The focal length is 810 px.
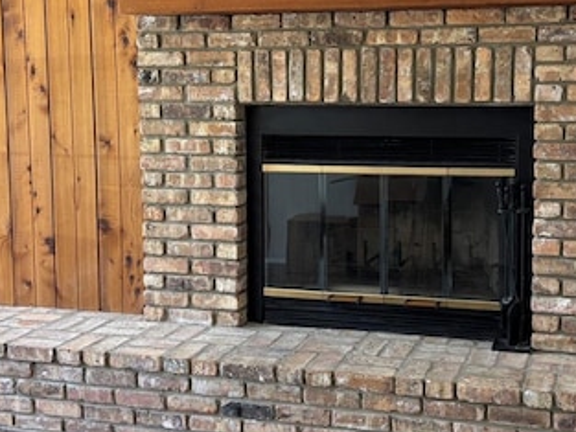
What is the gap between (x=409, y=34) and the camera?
117 inches

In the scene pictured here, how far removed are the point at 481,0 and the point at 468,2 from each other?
5 centimetres

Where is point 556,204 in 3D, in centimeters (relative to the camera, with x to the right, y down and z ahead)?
(96, -4, 285)

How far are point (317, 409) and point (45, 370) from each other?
1100 mm

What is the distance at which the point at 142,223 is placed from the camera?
354 cm

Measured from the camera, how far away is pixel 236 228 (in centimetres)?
333

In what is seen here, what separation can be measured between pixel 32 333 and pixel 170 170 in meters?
0.86

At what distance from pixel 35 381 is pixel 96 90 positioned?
1.22 m

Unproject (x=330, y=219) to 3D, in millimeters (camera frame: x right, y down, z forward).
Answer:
(173, 13, 3294)

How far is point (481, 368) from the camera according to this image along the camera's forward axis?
2.81 m

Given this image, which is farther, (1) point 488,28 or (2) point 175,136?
(2) point 175,136

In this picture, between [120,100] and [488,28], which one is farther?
[120,100]

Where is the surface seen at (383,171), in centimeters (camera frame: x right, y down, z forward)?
(38, -17, 316)

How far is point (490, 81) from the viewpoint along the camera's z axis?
9.41 ft

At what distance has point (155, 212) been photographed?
344cm

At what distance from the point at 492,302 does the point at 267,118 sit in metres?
1.15

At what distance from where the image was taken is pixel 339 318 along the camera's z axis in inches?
131

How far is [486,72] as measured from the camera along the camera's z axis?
287cm

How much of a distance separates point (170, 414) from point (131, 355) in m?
0.26

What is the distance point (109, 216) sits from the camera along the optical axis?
3619 millimetres
